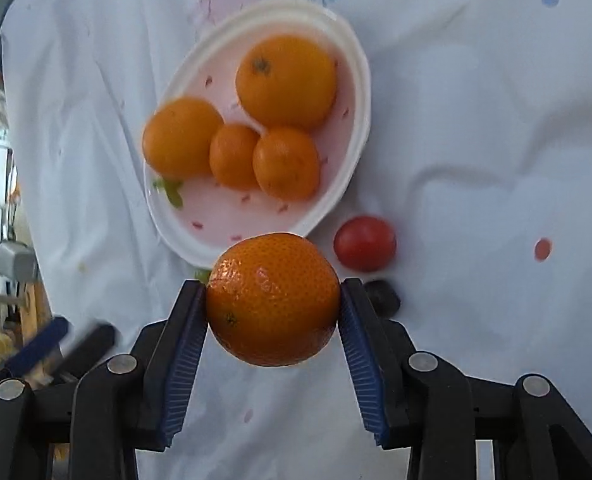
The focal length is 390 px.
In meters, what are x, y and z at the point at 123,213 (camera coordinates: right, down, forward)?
(-0.157, -0.022, 0.330)

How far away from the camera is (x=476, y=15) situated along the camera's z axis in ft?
0.58

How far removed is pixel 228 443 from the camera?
23.9cm

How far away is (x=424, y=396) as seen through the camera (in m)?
0.07

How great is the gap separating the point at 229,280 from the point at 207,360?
0.580 feet

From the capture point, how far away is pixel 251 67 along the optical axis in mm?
213

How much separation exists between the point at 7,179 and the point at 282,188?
2.79 m

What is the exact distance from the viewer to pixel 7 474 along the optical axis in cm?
4.3

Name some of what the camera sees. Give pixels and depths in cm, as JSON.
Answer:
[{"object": "mandarin", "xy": [272, 299], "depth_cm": 10.6}, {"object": "pink oval dish", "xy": [354, 68], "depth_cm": 21.2}, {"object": "cartoon-print sheet", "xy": [572, 125], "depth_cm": 15.0}]

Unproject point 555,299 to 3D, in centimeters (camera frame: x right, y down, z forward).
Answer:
(11.9, 3.1, 14.9)

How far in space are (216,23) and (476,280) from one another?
0.30m

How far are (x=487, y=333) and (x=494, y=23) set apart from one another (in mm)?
163

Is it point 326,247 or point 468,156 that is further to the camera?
point 326,247

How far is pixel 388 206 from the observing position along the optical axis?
207 mm

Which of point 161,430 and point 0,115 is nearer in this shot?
point 161,430

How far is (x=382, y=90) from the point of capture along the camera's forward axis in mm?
212

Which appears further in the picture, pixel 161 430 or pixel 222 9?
pixel 222 9

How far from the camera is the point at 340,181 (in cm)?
20.5
